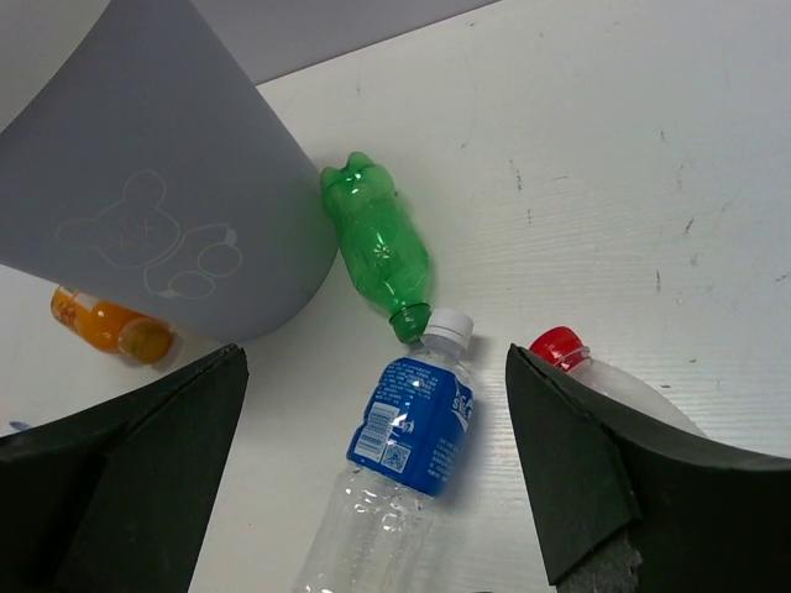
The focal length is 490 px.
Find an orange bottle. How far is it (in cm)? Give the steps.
Location: (108, 326)
Edges: (50, 306), (167, 349)
Apparent span = √((167 − 50)² + (349 − 306)²) = 125 px
Actual span ≈ 12.6 cm
Depth = focal length × actual span / apparent span = 490 × 12.6 / 125 = 49.4 cm
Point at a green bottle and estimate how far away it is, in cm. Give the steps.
Location: (383, 250)
Edges: (346, 264), (416, 231)
Apparent span = √((416 − 346)² + (264 − 231)²) = 77 px
Actual span ≈ 6.1 cm
Depth = focal length × actual span / apparent span = 490 × 6.1 / 77 = 38.8 cm
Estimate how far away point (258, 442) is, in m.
0.393
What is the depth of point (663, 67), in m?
0.372
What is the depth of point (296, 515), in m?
0.352
